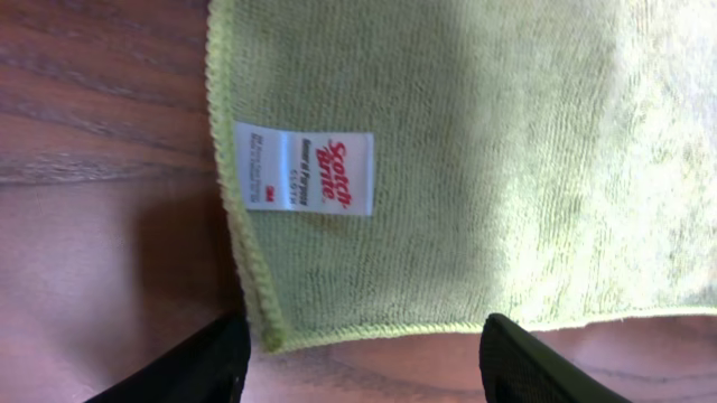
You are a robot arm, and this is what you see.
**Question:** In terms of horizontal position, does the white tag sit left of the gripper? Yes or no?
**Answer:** yes

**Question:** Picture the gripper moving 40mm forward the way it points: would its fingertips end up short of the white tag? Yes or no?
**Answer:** no

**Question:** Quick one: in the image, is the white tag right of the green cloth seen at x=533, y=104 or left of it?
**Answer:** left

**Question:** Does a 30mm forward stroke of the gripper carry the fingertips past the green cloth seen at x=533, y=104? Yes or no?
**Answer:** no

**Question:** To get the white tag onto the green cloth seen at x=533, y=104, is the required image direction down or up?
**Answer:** up

